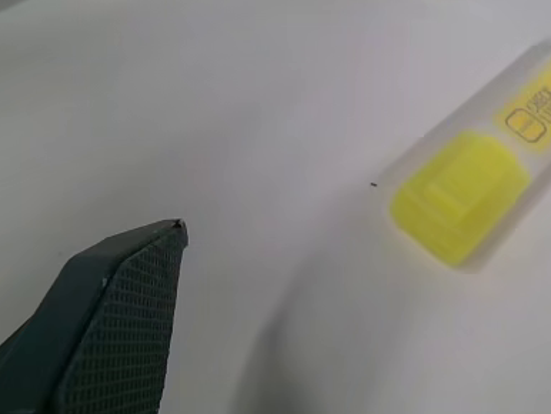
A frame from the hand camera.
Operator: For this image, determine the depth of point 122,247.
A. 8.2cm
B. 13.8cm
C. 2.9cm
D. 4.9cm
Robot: A
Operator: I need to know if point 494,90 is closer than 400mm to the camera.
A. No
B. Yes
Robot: B
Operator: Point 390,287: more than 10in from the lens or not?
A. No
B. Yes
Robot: A
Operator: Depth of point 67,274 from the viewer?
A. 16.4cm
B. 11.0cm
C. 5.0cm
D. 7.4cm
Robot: D
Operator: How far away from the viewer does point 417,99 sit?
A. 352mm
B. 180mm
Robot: B
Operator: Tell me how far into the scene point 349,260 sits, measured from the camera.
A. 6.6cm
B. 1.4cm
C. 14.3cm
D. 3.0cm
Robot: C
